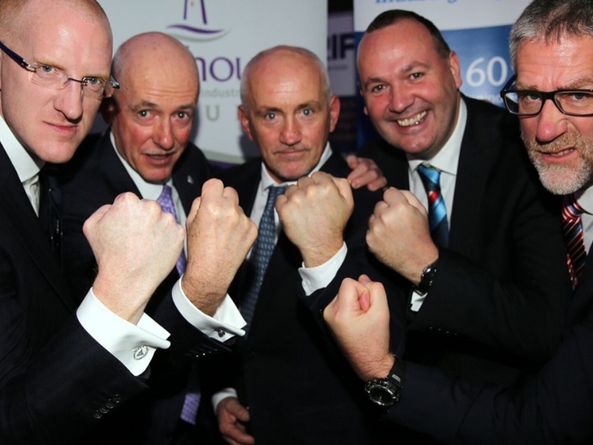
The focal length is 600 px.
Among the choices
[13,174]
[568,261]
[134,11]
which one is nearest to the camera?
[13,174]

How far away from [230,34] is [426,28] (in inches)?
53.4

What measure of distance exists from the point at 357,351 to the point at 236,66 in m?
2.40

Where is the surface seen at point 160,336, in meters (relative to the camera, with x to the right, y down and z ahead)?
(-0.35, 0.29, 1.52)

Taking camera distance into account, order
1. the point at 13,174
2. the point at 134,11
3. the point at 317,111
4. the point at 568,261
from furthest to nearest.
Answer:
the point at 134,11, the point at 317,111, the point at 568,261, the point at 13,174

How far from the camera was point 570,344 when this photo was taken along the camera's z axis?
177 cm

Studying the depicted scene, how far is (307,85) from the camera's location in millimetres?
2575

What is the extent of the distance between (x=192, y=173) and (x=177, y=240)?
1350mm

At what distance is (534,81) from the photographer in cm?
188

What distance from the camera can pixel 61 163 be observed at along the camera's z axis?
7.16 ft

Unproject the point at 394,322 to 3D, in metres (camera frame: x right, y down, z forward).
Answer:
(0.33, 0.34, 2.04)

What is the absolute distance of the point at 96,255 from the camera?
4.93 feet

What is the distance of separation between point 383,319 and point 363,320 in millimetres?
63

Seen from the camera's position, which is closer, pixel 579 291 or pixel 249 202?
pixel 579 291

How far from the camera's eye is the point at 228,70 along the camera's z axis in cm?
368

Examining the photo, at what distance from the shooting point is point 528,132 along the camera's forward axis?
2005 mm

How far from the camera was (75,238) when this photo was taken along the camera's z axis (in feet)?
7.53

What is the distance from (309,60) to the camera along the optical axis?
2.63 meters

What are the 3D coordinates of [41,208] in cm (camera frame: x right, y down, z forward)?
(-89, -5, 208)

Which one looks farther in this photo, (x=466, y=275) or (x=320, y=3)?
(x=320, y=3)

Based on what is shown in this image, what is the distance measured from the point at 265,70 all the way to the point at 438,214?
3.16 ft

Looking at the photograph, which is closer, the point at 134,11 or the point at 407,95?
the point at 407,95

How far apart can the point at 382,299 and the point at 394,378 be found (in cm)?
27
